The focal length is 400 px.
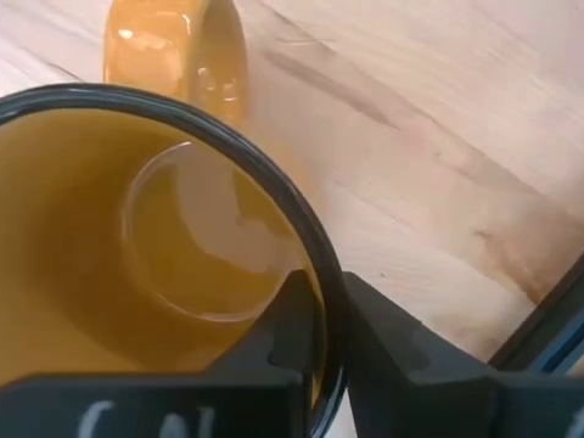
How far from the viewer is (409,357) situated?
0.060 metres

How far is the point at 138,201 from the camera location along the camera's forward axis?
0.152 metres

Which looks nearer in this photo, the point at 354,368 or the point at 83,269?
the point at 354,368

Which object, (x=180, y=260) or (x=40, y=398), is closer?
(x=40, y=398)

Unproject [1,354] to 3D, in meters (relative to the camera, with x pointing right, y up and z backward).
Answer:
(-0.080, -0.038, -0.108)

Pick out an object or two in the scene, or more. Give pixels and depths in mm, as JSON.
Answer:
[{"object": "yellow mug", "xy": [86, 256], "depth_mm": 139}]

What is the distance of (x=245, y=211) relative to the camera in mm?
158

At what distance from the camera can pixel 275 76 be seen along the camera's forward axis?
0.166 metres

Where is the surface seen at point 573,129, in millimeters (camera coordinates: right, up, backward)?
(127, 40, -178)

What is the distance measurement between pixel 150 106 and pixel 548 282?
204 mm

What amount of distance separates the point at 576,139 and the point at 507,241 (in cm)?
5.5

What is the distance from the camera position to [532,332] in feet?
0.645

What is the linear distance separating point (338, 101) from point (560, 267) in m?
0.138

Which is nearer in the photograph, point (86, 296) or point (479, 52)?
point (86, 296)

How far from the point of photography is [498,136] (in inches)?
6.97

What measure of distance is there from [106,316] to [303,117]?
110 mm

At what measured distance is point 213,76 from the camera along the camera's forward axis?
155 mm

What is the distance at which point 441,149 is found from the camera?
0.177 m
